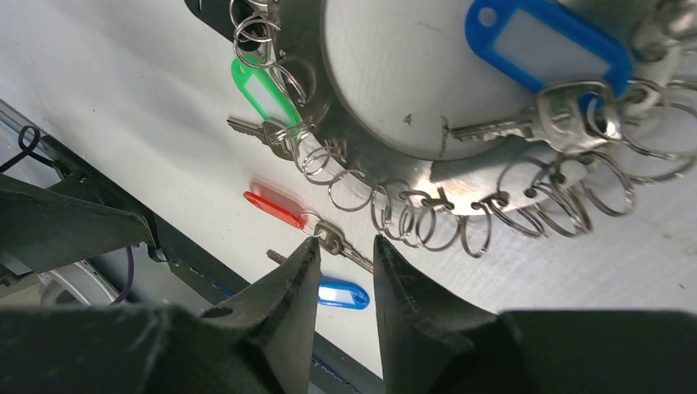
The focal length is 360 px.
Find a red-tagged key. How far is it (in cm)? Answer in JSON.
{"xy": [274, 209], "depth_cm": 23.3}
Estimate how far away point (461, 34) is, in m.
0.118
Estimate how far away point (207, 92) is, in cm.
21.2
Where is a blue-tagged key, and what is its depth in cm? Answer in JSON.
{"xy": [526, 34], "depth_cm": 10.3}
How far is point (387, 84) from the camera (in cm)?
14.4
